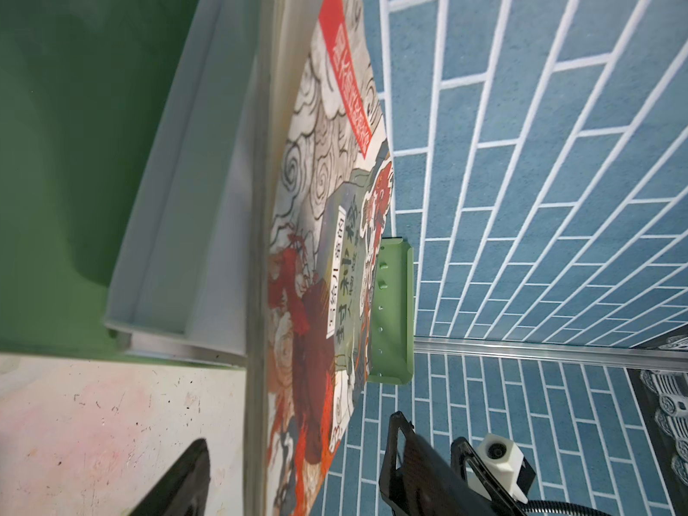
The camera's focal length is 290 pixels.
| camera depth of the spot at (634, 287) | 507 millimetres |
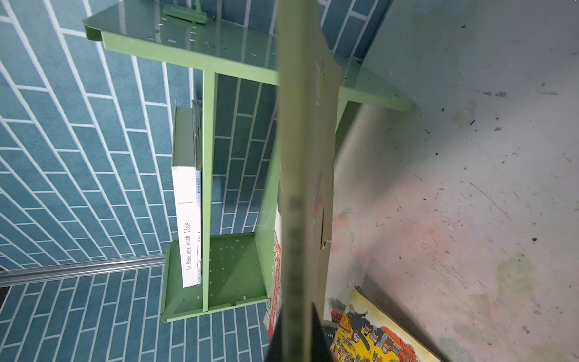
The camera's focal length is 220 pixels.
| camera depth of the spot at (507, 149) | 220 millimetres |
